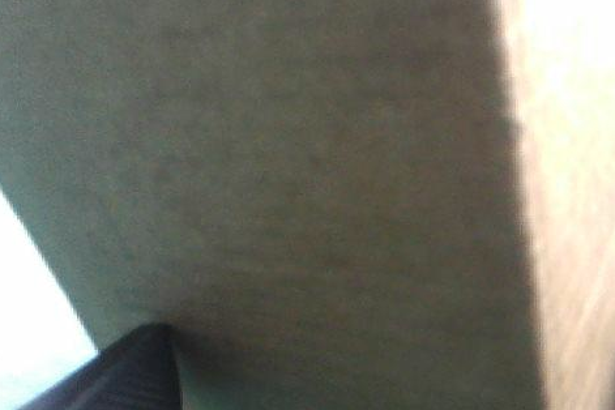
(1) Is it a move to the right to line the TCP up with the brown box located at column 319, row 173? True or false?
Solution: False
